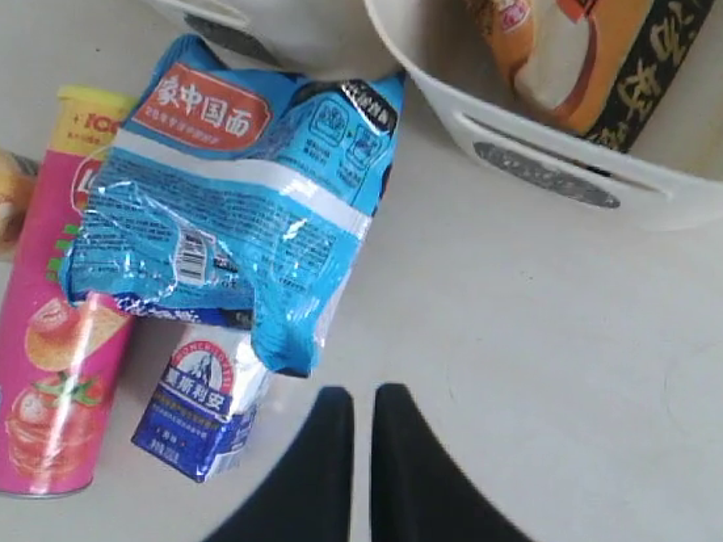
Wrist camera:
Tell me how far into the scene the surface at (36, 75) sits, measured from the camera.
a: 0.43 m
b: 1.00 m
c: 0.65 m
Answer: a
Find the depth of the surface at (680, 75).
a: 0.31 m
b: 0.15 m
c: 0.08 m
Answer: a
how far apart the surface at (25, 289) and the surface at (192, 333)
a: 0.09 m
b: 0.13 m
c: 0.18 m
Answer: a
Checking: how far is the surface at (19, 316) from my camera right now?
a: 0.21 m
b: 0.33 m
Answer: b
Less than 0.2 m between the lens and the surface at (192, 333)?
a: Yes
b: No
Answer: b
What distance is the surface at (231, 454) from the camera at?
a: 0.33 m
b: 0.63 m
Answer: a
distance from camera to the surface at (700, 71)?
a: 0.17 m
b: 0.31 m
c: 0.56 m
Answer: b
